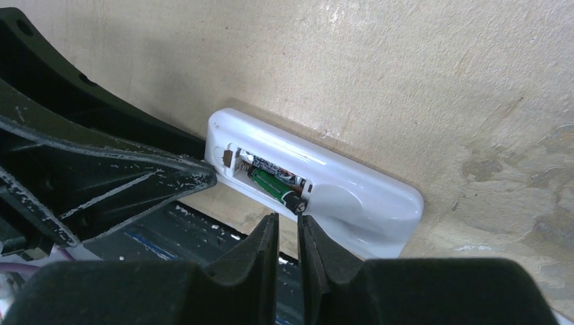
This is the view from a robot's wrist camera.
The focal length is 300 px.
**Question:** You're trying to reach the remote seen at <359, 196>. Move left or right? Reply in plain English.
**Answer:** In the photo, the remote seen at <359, 196> is found to the right of the gripper.

